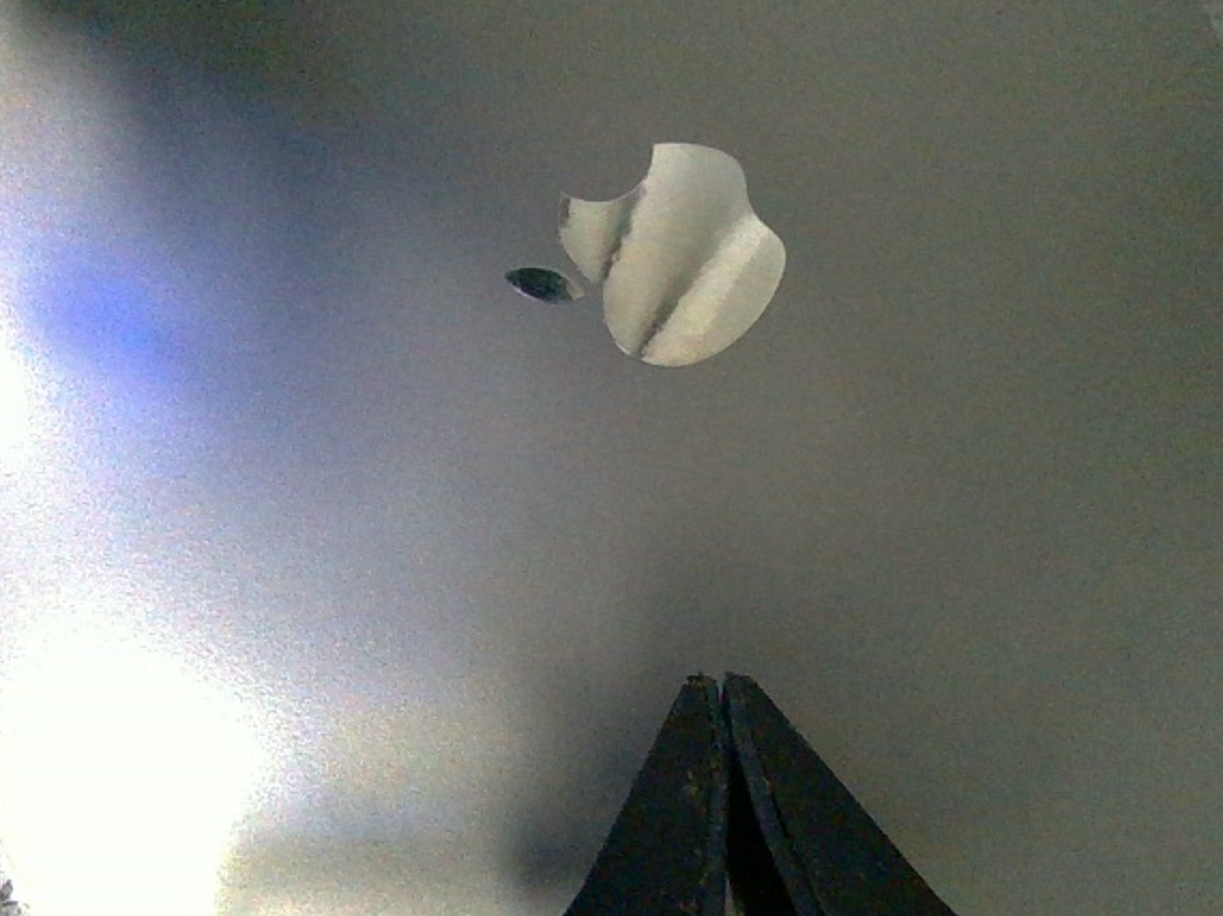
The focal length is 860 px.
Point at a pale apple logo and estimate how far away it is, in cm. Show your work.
Pixel: (676, 282)
Edge pixels: (639, 184), (728, 345)
Size in the image = sqrt((728 - 639)^2 + (345 - 184)^2) = 184 px
Real size: about 2.6 cm
Distance from the camera = focal length * real size / size in the image = 860 * 2.6 / 184 = 12.2 cm
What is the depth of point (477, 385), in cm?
10.7
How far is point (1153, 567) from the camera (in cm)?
12.9
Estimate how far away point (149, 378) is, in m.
0.098
